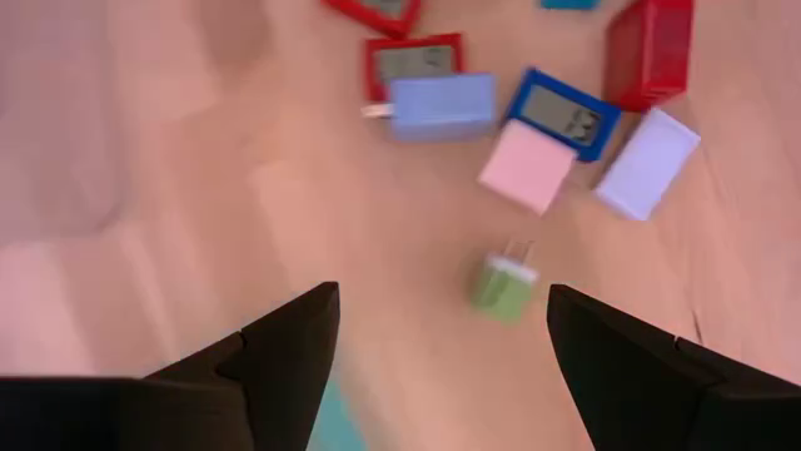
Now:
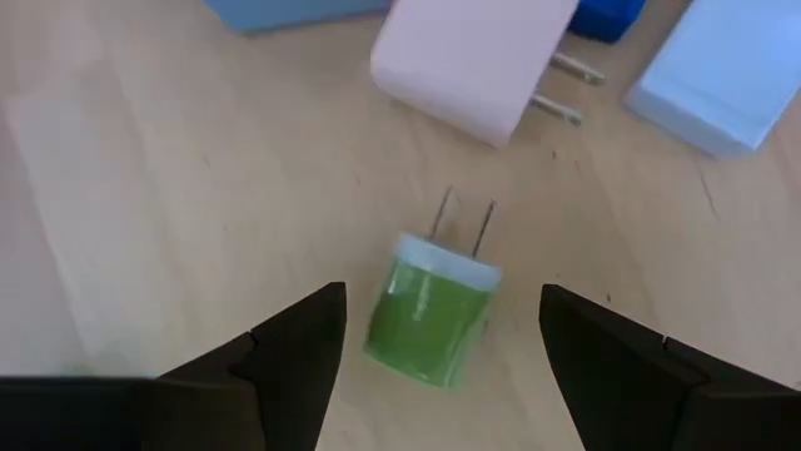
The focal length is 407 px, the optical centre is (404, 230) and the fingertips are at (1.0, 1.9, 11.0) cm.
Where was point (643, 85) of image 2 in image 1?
[599, 190]
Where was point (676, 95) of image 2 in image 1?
[613, 195]
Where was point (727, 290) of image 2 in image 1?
[632, 277]
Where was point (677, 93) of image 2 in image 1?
[613, 195]
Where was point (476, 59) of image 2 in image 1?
[530, 180]
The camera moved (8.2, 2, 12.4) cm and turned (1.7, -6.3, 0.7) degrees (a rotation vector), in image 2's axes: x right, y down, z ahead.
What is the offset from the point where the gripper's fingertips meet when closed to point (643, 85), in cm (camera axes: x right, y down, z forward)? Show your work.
Match in image 1: (599, 190)
Lens distortion: small
Corrected for the turn = (599, 190) rotated by (-1.7, 6.3, -0.7) degrees = (656, 197)
Shift in y = 197 - 85 = 112 px
Pixels from centre = 197 - 230 = -33 px
Depth = (focal length × move down - pixels from centre × move ahead) / shift = (407 × 2 - (-33) × 12.4) / 112 = (814 - (-409.2)) / 112 = 1223.2 / 112 = 10.9 cm
Right of the camera = (x - centre x) × depth / focal length = (643 - 404) × 10.9 / 407 = 6.4 cm
Down from the camera = (y - centre y) × depth / focal length = (85 - 230) × 10.9 / 407 = -3.9 cm
From the fingertips = (right, down, depth) - fingertips = (6.4, -3.9, 10.9) - (1.0, 1.9, 11.0) = (5.4, -5.8, -0.1) cm
Between the fingers? no
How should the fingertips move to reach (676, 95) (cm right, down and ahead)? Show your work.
Match in image 1: (613, 195)
Lens distortion: small
Corrected for the turn = (613, 195) rotated by (-1.7, 6.3, -0.7) degrees = (672, 202)
Shift in y = 202 - 95 = 107 px
Pixels from centre = 202 - 230 = -28 px
Depth = (focal length × move down - pixels from centre × move ahead) / shift = (407 × 2 - (-28) × 12.4) / 107 = (814 - (-347.2)) / 107 = 1161.2 / 107 = 10.9 cm
Right of the camera = (x - centre x) × depth / focal length = (676 - 404) × 10.9 / 407 = 7.3 cm
Down from the camera = (y - centre y) × depth / focal length = (95 - 230) × 10.9 / 407 = -3.6 cm
From the fingertips = (right, down, depth) - fingertips = (7.3, -3.6, 10.9) - (1.0, 1.9, 11.0) = (6.3, -5.5, -0.1) cm
Between the fingers? no
